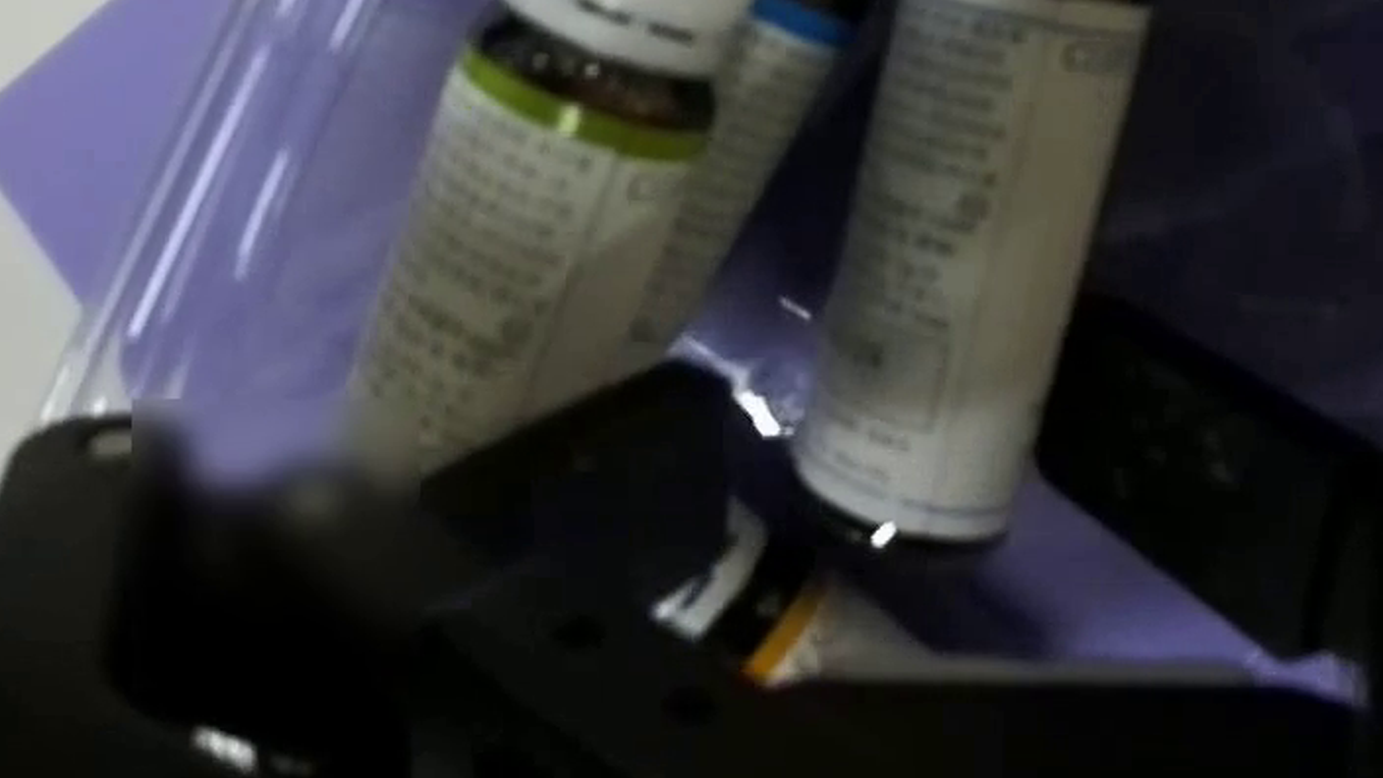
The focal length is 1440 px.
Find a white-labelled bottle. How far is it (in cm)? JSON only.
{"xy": [1020, 20], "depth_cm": 12.6}
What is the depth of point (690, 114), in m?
0.12
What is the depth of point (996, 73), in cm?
12.8
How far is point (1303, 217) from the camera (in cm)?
15.5
